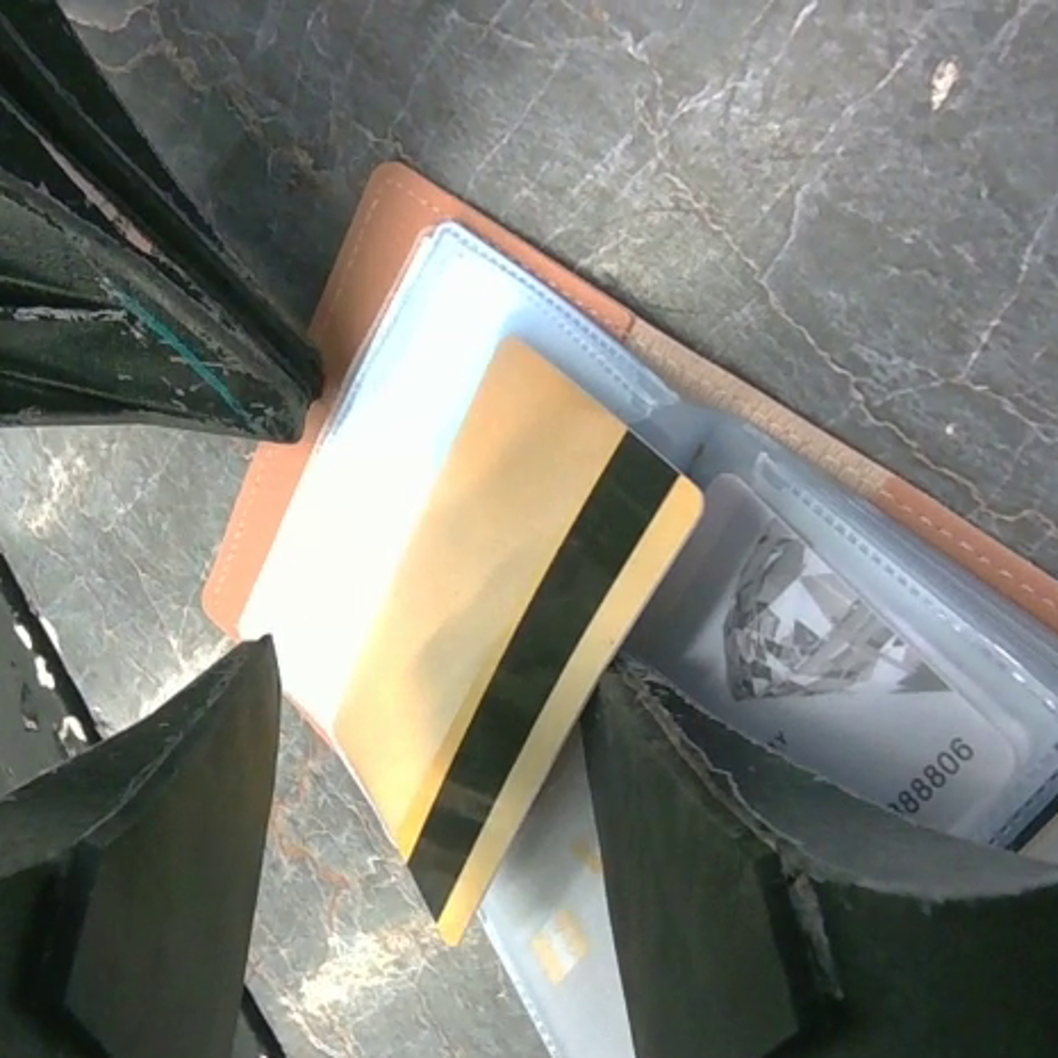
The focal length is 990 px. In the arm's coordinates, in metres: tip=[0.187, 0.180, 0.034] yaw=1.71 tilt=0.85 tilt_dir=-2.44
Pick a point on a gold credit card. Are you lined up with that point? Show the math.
Gold credit card: at (481, 615)
Spot straight below the gripper: (468, 641)
Offset right in the image ≈ 0.002 m
Offset up in the image ≈ 0.005 m
Image right, in the arm's axes = (cos(yaw), sin(yaw)) = (cos(1.71), sin(1.71)) = (-0.139, 0.990)
Image up, in the arm's axes = (-sin(yaw), cos(yaw)) = (-0.990, -0.139)
Move = offset right × image right + offset up × image up = 0.002 × (-0.139, 0.990) + 0.005 × (-0.990, -0.139) = (-0.005, 0.001) m
Goal = tip + move = (0.187, 0.180) + (-0.005, 0.001) = (0.182, 0.181) m
Length of the move = √((-0.005)² + 0.001²) = 0.005 m
Lined up (within 0.02 m)? 0.005 < 0.02, so yes
